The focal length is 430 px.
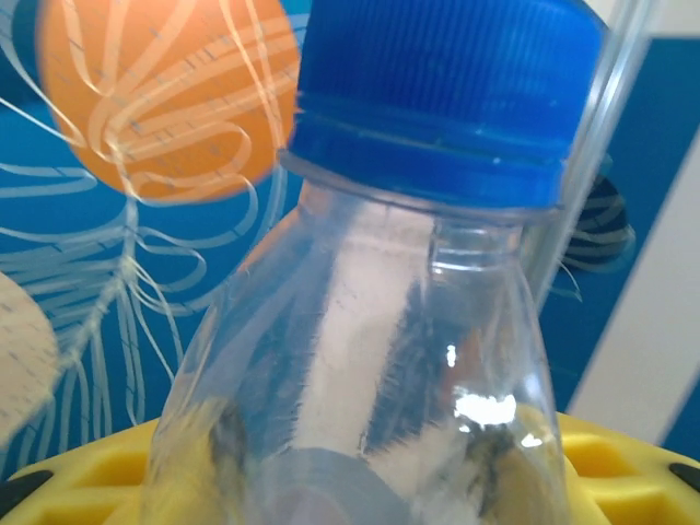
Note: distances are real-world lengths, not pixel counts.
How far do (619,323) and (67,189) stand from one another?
25.73 inches

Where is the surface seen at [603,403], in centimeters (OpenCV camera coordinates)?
(36.1, 20.2, 61.0)

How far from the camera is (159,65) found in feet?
0.831

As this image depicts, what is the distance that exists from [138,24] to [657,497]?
29.4 cm

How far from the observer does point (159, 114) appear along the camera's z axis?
26.3cm

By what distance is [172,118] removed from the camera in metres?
0.269

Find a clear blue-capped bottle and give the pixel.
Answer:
[372,362]

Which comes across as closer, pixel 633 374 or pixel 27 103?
pixel 27 103

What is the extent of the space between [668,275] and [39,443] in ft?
2.248

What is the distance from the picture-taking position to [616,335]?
0.596 meters

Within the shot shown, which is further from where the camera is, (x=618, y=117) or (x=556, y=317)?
(x=556, y=317)

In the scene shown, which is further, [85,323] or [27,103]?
[85,323]

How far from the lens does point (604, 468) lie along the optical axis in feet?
0.209

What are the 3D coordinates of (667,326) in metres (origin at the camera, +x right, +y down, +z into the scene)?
(0.412, 0.084, 0.553)

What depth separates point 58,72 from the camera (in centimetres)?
22.5

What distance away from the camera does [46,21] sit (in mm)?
215

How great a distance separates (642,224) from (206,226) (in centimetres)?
56.0

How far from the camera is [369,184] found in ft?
0.247
